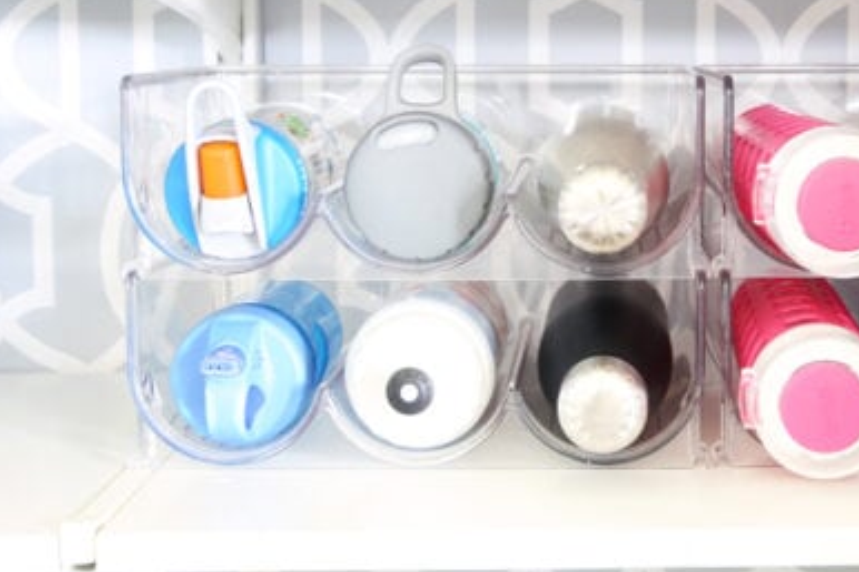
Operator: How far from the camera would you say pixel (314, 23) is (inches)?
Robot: 42.4 inches.
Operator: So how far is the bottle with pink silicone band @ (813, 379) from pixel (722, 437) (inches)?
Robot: 3.0 inches.
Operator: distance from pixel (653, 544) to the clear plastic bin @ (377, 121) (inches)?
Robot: 9.4 inches.
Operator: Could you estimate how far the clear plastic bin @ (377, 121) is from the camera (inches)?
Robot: 34.3 inches.
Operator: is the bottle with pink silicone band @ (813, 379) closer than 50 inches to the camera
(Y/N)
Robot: Y.
